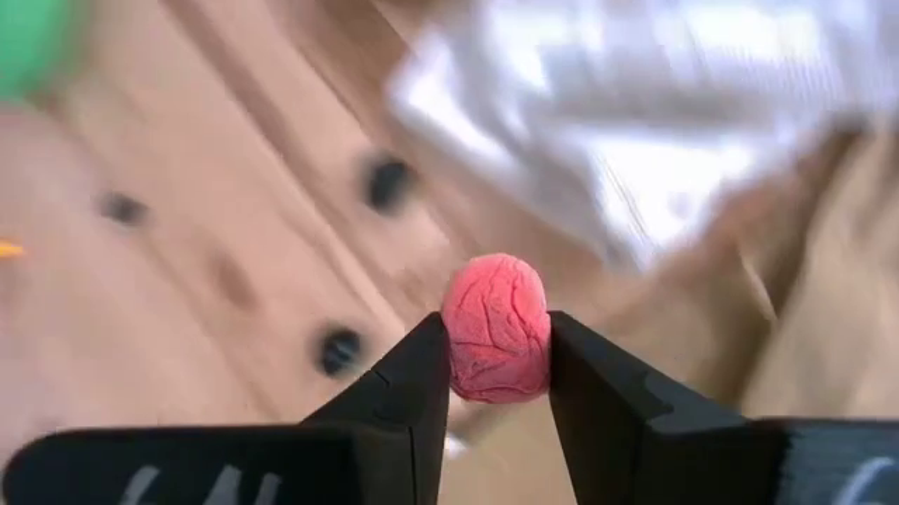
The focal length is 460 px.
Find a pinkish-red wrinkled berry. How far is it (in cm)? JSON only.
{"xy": [496, 326], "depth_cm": 9.3}
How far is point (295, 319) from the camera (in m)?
0.232
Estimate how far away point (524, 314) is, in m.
0.093
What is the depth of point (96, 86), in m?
0.251
